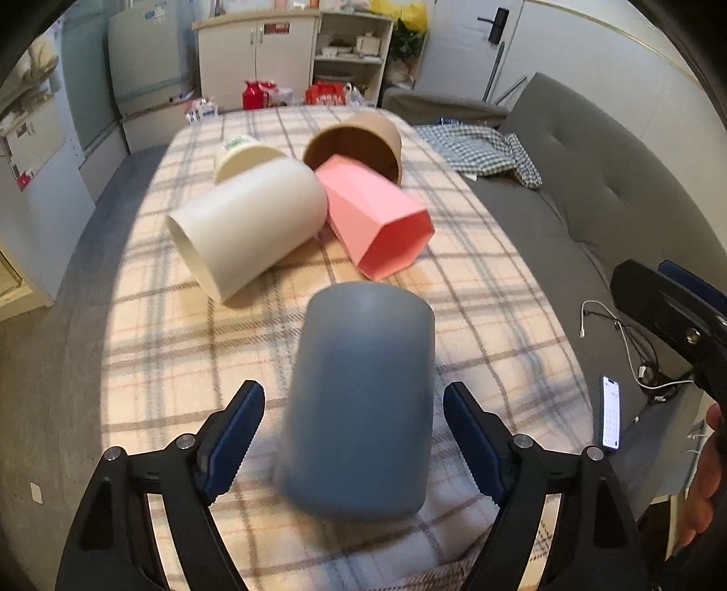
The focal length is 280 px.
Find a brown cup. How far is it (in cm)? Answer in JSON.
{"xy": [358, 141], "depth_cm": 20.8}
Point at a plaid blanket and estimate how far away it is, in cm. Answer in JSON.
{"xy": [491, 328], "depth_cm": 20.6}
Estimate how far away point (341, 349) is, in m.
0.104
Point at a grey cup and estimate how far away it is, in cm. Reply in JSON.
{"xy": [358, 400], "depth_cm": 9.4}
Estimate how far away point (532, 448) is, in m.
0.066
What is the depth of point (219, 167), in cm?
17.7
